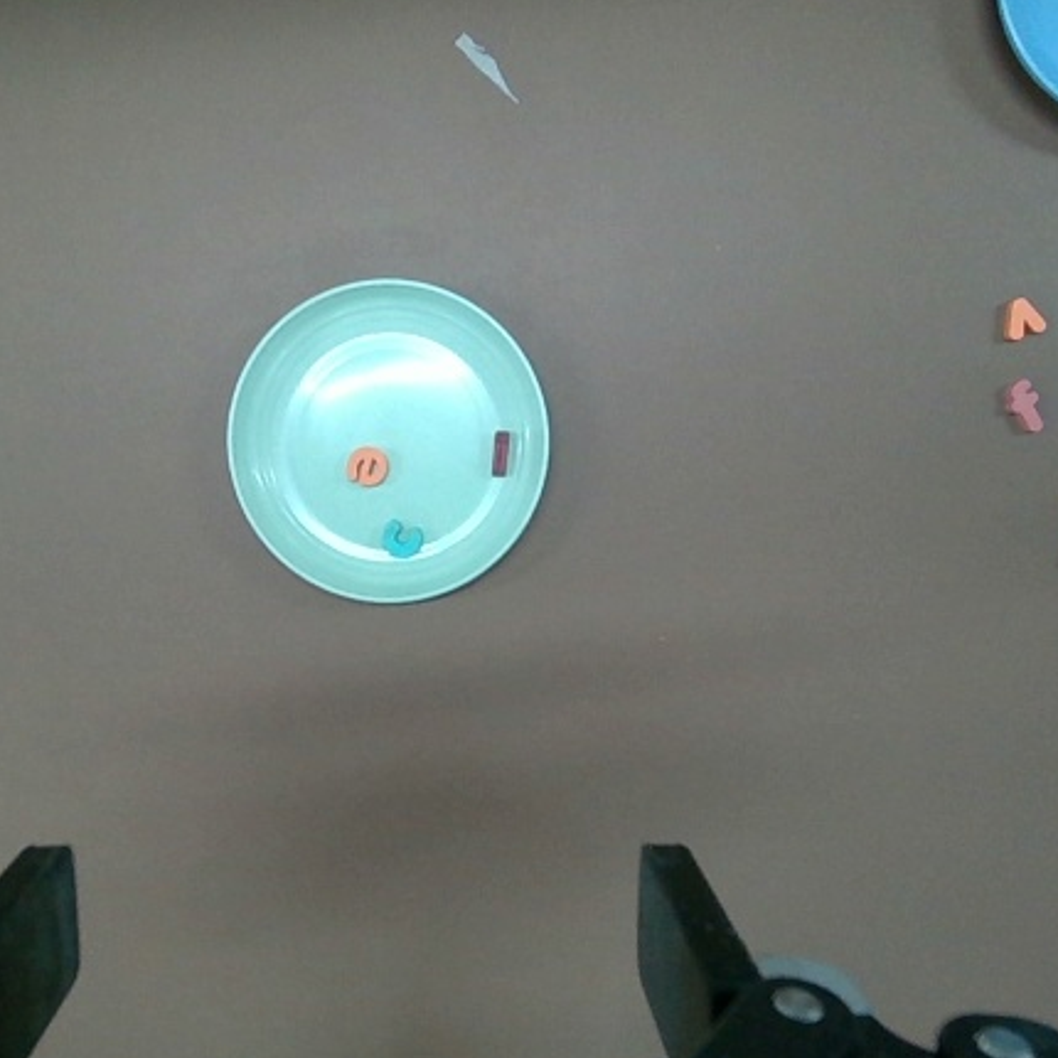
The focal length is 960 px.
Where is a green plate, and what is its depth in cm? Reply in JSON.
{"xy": [394, 370], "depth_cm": 60.0}
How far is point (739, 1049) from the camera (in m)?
0.10
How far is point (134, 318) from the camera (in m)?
0.61
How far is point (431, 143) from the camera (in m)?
0.59
